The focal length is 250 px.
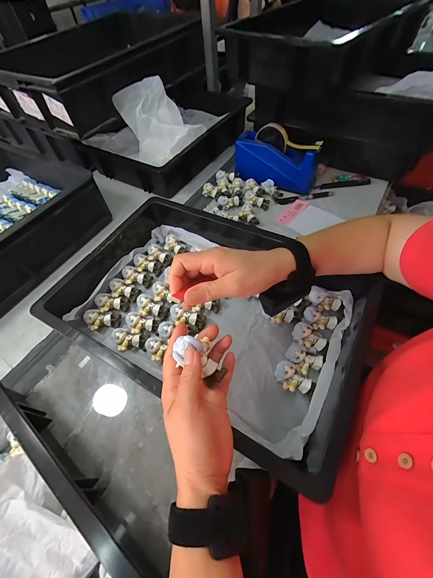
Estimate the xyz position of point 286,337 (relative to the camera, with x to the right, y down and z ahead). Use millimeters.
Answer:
(115, 80, 408)

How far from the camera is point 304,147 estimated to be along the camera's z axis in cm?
52.6

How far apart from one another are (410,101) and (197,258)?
0.47 metres

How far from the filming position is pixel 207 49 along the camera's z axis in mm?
689

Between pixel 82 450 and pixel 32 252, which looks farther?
pixel 32 252

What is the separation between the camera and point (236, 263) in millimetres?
262

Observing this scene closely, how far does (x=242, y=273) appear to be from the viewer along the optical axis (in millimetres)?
258

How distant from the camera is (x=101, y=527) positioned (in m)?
0.23

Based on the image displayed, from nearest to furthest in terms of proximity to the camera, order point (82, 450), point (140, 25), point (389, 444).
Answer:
point (389, 444)
point (82, 450)
point (140, 25)

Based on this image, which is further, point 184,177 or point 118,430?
point 184,177

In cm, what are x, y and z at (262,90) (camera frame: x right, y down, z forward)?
(9.7, -41.3, 52.0)

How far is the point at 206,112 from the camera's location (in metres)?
0.76

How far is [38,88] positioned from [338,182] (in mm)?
683

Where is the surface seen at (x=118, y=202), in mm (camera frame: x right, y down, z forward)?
(-260, -229, 659)

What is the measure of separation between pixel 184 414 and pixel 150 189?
0.59 meters

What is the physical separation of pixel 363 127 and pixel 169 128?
16.74 inches

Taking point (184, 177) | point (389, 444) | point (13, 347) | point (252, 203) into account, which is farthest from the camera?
point (184, 177)

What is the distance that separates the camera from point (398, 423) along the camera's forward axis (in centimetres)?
22.5

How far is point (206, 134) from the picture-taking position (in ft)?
2.03

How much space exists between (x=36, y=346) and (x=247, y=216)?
481 mm

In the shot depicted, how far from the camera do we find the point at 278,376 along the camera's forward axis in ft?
1.20

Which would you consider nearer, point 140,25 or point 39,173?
point 39,173
